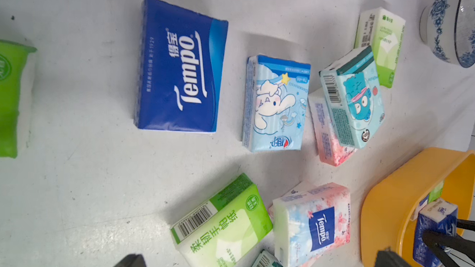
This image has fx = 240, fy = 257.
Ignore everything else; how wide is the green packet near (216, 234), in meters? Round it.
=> 0.07
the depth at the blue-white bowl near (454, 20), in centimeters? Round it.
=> 29
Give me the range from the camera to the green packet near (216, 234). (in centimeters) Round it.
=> 19
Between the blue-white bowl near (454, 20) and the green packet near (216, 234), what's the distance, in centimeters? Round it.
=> 34
